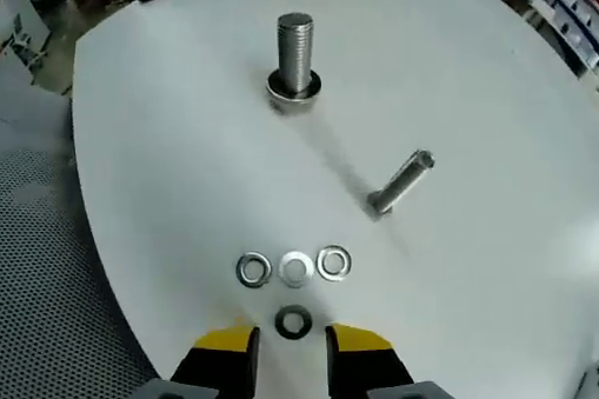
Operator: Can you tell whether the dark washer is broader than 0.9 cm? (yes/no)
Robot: yes
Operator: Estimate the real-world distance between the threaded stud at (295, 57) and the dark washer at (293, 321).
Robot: around 14.6 cm
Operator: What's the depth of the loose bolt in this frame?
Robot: around 10.3 cm
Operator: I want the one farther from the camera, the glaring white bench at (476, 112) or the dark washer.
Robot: the glaring white bench
